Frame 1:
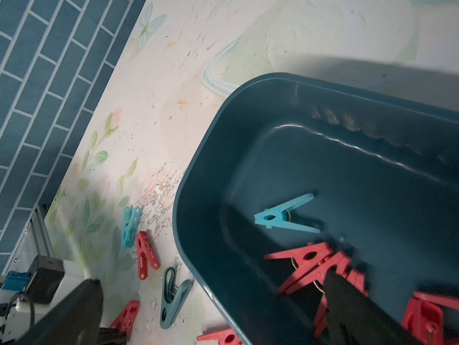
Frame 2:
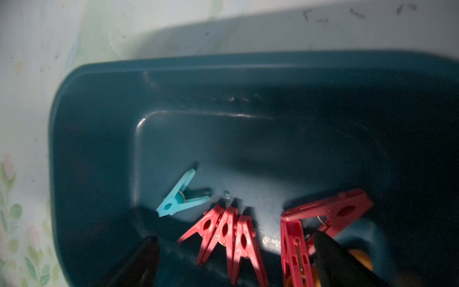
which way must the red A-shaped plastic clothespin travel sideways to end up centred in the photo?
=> left
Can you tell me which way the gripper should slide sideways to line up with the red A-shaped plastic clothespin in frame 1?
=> left
